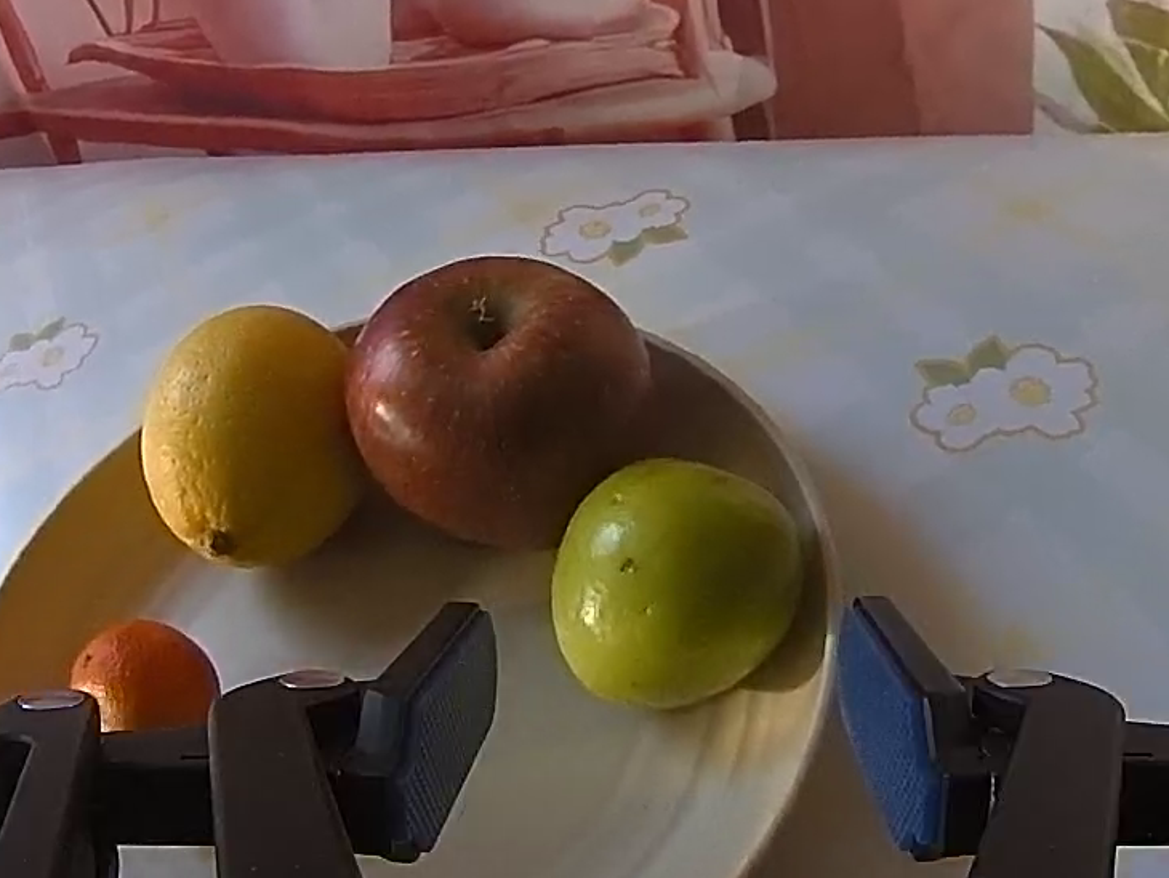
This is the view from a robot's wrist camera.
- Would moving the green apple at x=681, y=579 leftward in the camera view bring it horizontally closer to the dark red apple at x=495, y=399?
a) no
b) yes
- b
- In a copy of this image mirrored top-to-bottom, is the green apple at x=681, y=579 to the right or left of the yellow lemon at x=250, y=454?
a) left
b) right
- b
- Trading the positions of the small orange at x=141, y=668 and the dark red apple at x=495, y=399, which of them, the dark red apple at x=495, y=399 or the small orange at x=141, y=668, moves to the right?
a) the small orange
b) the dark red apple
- a
